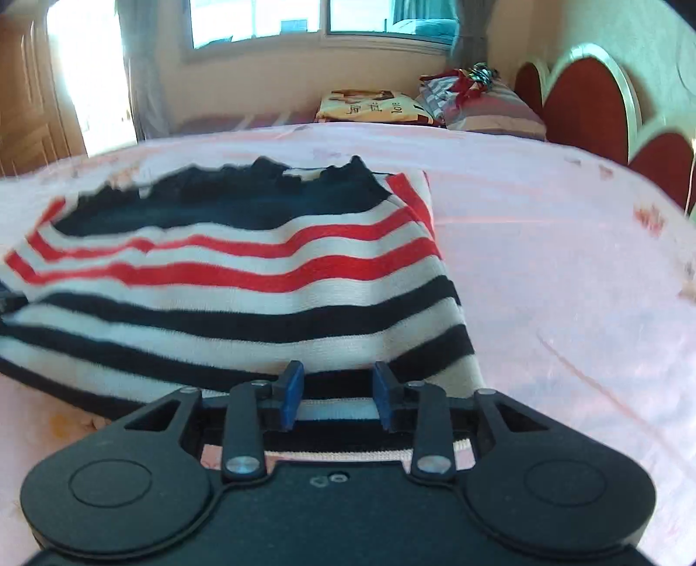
the surface at (413, 362) or the surface at (112, 516) nearer to camera
[A] the surface at (112, 516) [B] the surface at (413, 362)
[A] the surface at (112, 516)
Compare the surface at (128, 278) with the surface at (111, 93): which one is closer to the camera?
[A] the surface at (128, 278) [B] the surface at (111, 93)
[A] the surface at (128, 278)
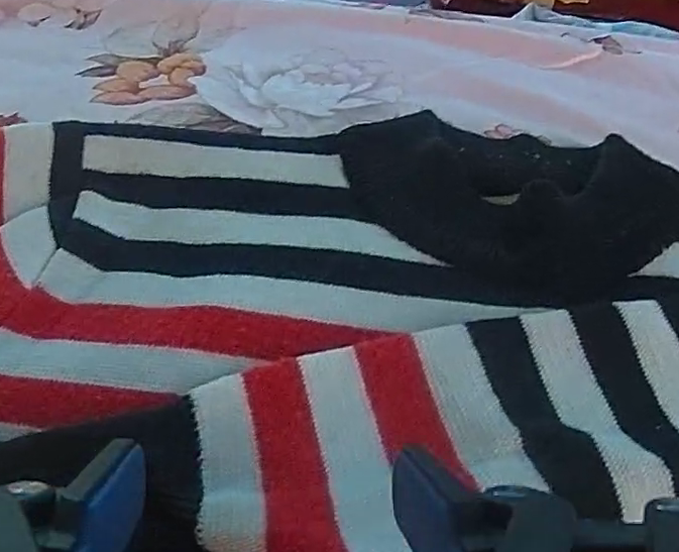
the surface at (378, 545) or the surface at (16, 82) nearer to camera
[A] the surface at (378, 545) [B] the surface at (16, 82)
[A] the surface at (378, 545)
Compare the surface at (311, 430) with the surface at (373, 45): which one is closer to the camera?
[A] the surface at (373, 45) [B] the surface at (311, 430)
[B] the surface at (311, 430)
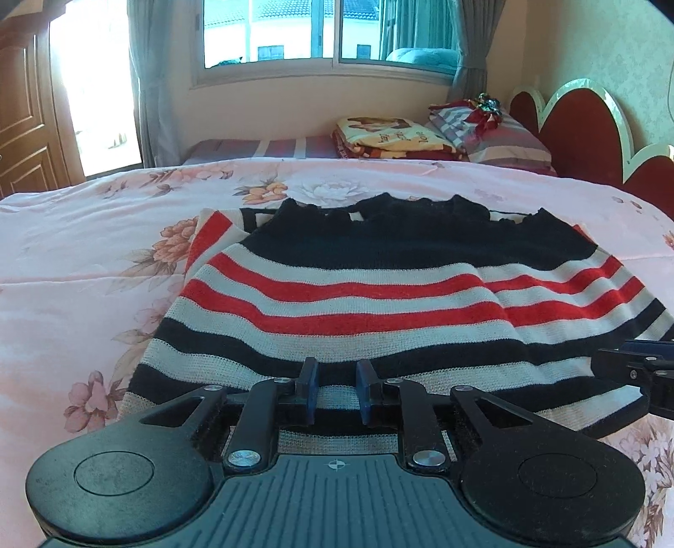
the surface at (531, 166) or the surface at (233, 485) nearer to camera
[A] the surface at (233, 485) [B] the surface at (531, 166)
[A] the surface at (233, 485)
Compare the surface at (117, 87) with the surface at (141, 91): which one is closer to the camera?
[A] the surface at (141, 91) [B] the surface at (117, 87)
[A] the surface at (141, 91)
